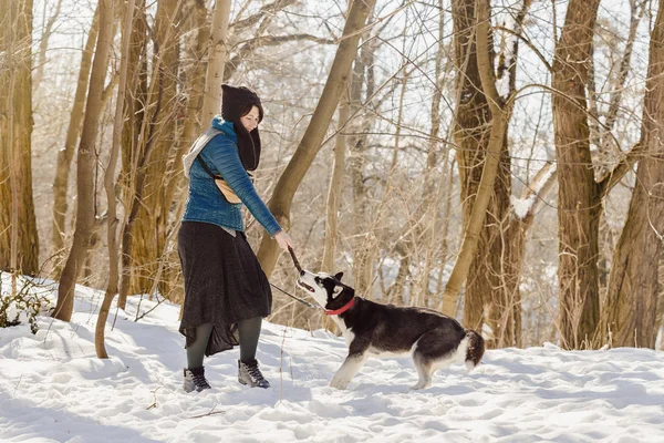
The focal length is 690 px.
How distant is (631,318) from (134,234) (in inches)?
274

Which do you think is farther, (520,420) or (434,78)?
(434,78)

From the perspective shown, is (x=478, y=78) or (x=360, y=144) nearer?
(x=478, y=78)

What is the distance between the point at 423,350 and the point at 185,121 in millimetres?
6527

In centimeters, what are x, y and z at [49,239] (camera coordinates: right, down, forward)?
(-1196, 77, 2916)

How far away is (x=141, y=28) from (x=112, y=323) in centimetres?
439

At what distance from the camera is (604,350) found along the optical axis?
6379 mm

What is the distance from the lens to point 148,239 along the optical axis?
33.4 feet

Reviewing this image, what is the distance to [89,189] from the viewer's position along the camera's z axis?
6.27 m

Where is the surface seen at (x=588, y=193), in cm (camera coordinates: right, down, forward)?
(355, -39, 955)

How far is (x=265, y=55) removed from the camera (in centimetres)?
1301

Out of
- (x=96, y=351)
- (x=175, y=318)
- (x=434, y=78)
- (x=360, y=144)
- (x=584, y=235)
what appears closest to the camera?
(x=96, y=351)

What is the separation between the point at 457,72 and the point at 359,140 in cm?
881

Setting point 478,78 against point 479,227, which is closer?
point 479,227

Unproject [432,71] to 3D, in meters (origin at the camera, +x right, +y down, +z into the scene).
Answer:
(1.56, -2.33, 10.73)

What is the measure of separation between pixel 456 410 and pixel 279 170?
13.7 meters

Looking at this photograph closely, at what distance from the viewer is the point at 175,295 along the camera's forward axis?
11547mm

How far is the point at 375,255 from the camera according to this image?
13422 mm

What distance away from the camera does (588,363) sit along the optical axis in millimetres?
5555

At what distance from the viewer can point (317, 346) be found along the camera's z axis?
6.87 metres

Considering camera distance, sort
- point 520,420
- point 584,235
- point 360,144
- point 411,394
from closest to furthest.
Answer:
point 520,420
point 411,394
point 584,235
point 360,144

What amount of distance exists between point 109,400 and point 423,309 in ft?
7.42

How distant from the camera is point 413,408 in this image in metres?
4.33
